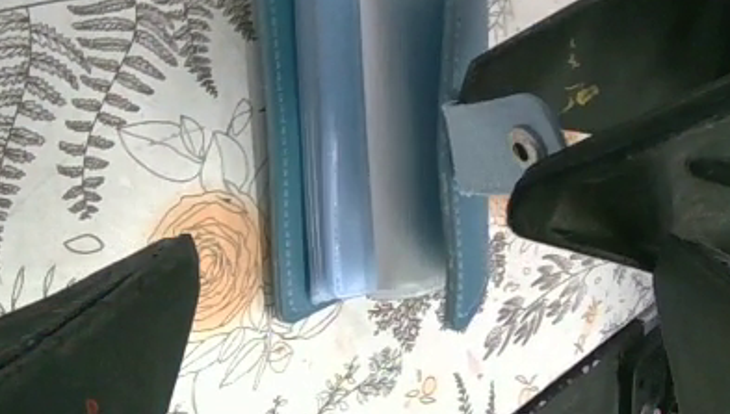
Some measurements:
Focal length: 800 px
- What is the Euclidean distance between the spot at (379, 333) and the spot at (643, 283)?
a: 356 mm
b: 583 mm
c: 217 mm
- c
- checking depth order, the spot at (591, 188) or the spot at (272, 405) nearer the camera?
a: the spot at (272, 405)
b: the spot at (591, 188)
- b
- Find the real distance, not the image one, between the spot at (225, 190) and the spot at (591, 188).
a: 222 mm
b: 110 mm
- b
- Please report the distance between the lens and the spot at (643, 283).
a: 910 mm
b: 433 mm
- b
